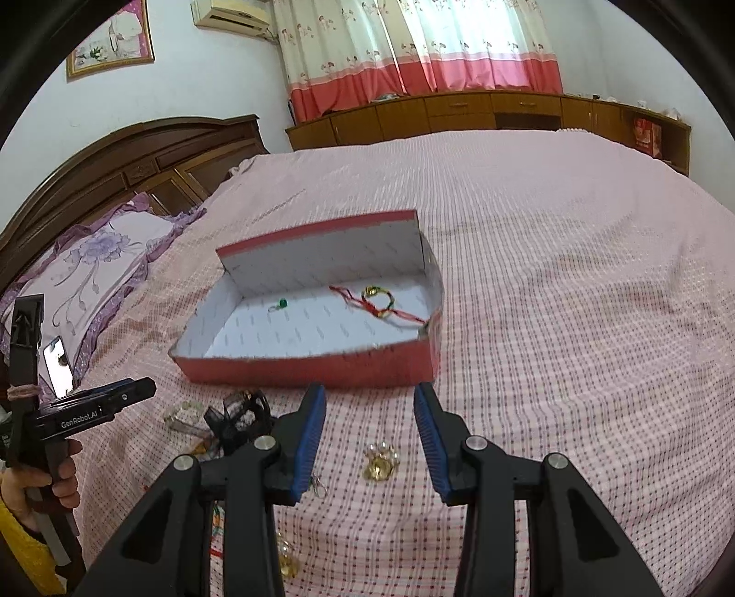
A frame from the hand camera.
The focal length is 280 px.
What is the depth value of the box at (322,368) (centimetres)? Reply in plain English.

Somewhere near 21.1 cm.

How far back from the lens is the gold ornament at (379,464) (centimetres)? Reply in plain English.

17.1 cm.

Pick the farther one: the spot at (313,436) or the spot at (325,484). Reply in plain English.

That's the spot at (325,484).

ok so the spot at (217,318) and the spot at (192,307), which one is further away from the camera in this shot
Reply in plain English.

The spot at (192,307) is more distant.

